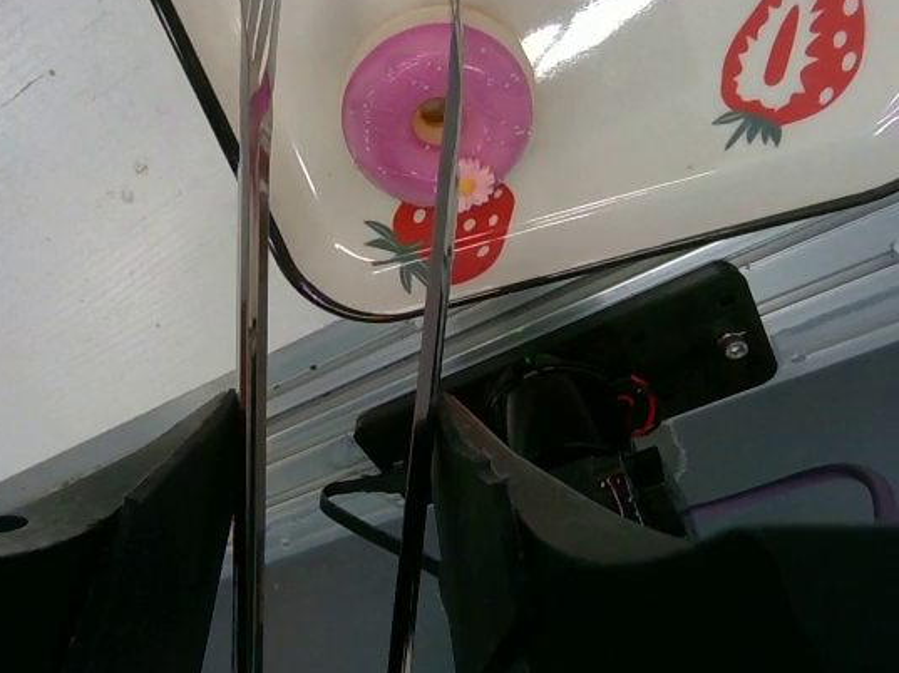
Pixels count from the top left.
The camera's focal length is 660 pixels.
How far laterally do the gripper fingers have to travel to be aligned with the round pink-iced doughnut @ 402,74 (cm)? About 1.8 cm to the right, I think.
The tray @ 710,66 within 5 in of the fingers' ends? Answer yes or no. no
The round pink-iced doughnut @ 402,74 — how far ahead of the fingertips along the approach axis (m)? 0.121 m.
